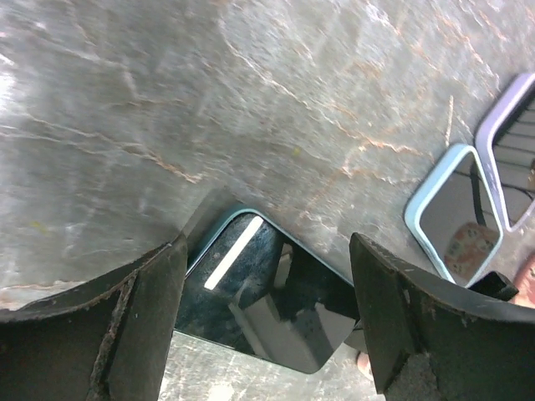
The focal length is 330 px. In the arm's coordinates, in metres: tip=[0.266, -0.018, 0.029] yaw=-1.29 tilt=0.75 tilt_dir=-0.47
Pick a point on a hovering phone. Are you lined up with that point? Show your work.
Hovering phone: pixel (261, 296)
Going straight down, the gripper lands at: (252, 231)
Offset right in the image ≈ 0.006 m
Offset up in the image ≈ -0.042 m
Image right, in the arm's axes = (cos(yaw), sin(yaw)) = (cos(-1.29), sin(-1.29)) = (0.277, -0.961)
Image up, in the arm's axes = (-sin(yaw), cos(yaw)) = (0.961, 0.277)
Move = offset right × image right + offset up × image up = 0.006 × (0.277, -0.961) + (-0.042) × (0.961, 0.277) = (-0.039, -0.017) m
Goal = tip + move = (0.266, -0.018) + (-0.039, -0.017) = (0.227, -0.035) m
Length of the move = √((-0.039)² + (-0.017)²) = 0.043 m
Lined up (within 0.02 m)? 0.043 ≥ 0.02, so no
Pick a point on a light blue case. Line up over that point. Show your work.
Light blue case: pixel (457, 150)
Going straight down, the gripper lands at: (252, 231)
Offset right in the image ≈ 0.167 m
Offset up in the image ≈ 0.021 m
Image right, in the arm's axes = (cos(yaw), sin(yaw)) = (cos(-1.29), sin(-1.29)) = (0.277, -0.961)
Image up, in the arm's axes = (-sin(yaw), cos(yaw)) = (0.961, 0.277)
Move = offset right × image right + offset up × image up = 0.167 × (0.277, -0.961) + 0.021 × (0.961, 0.277) = (0.066, -0.155) m
Goal = tip + move = (0.266, -0.018) + (0.066, -0.155) = (0.332, -0.173) m
Length of the move = √(0.066² + (-0.155)²) = 0.168 m
Lined up to begin with (within 0.02 m)? 0.168 ≥ 0.02, so no
